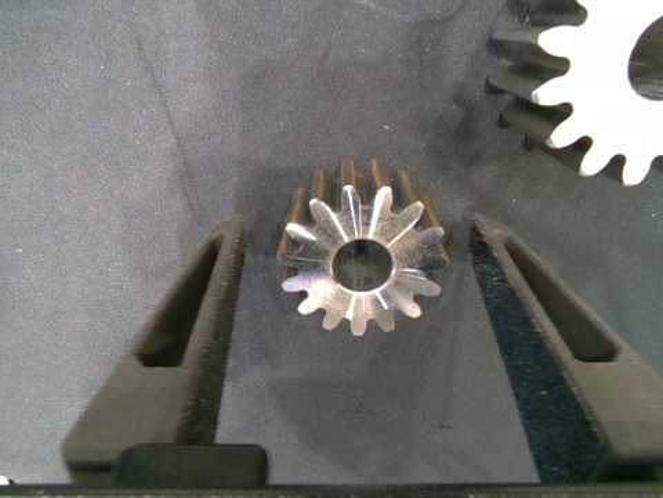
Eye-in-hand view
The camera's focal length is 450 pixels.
Depth order question: does the spot at x=532, y=381 come after the silver gear at x=361, y=260 going away from the camera?
no

Report the depth value at the spot at x=404, y=108. A rough figure will do.
12 centimeters

Quick one: depth of the spot at x=64, y=51? A rough figure will do.
11 centimeters

Work out how far the spot at x=206, y=91 is from the camera's viewpoint. A rough figure will do.
11 centimeters

What's the depth of the spot at x=489, y=471 in this frame? A rough figure will do.
18 centimeters

